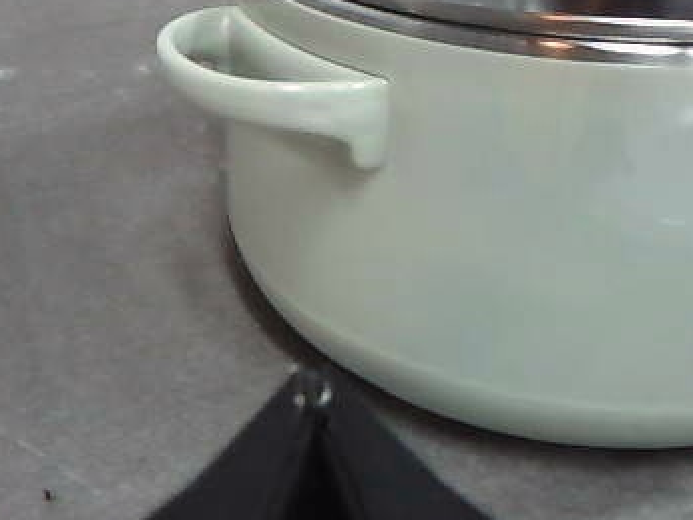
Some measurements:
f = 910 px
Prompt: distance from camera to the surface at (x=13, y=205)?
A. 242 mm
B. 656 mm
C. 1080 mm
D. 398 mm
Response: D.

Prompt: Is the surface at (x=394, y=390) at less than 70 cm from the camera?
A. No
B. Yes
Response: B.

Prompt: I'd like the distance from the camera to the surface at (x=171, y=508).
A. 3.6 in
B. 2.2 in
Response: A.

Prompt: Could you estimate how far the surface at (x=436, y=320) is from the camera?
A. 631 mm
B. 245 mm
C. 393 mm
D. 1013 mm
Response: B.

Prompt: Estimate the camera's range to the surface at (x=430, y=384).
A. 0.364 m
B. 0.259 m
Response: B.

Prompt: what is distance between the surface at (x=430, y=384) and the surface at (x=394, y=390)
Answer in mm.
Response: 17 mm

